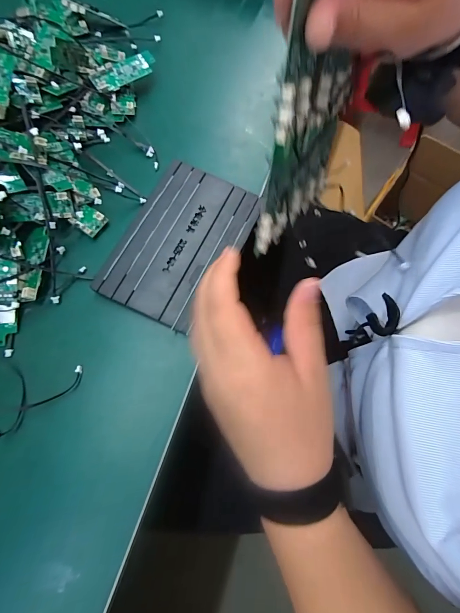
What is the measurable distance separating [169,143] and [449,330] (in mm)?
304

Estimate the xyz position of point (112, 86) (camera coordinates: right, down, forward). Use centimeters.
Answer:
(-11.8, -22.7, 32.9)

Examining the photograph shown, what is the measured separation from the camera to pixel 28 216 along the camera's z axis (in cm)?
29.2

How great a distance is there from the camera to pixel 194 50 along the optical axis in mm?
369

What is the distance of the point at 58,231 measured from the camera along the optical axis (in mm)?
297

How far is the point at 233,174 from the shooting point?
1.042 ft

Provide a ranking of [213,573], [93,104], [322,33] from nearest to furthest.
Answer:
[322,33] < [93,104] < [213,573]

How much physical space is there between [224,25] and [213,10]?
2.9 centimetres

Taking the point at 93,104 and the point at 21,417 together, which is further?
the point at 93,104

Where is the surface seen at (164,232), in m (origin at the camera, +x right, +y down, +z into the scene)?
(-0.058, -0.070, 0.295)

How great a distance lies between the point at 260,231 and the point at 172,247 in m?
0.11

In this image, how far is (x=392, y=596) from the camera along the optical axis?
0.22 m

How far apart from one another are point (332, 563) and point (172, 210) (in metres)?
0.32

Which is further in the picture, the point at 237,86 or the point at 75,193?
the point at 237,86

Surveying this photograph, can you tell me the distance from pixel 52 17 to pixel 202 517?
629 millimetres

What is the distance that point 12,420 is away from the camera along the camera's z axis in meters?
0.26

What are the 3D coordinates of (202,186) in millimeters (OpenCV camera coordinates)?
(-25, -117, 306)

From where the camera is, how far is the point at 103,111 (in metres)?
0.33

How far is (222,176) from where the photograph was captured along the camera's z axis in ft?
1.03

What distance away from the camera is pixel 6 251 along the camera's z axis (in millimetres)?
292

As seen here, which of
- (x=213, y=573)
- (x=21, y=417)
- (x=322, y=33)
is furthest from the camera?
(x=213, y=573)

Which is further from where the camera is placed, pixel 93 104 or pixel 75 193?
pixel 93 104

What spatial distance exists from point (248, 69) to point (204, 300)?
329 mm
